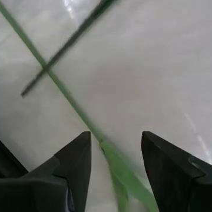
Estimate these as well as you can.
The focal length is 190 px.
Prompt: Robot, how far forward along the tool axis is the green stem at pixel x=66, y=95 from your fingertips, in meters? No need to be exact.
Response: The along-axis distance from the fingertips to the green stem at pixel x=66, y=95 works out to 0.08m.

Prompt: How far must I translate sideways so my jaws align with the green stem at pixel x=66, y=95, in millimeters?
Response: The TCP must translate sideways to align with the green stem at pixel x=66, y=95, by 41mm to the left.

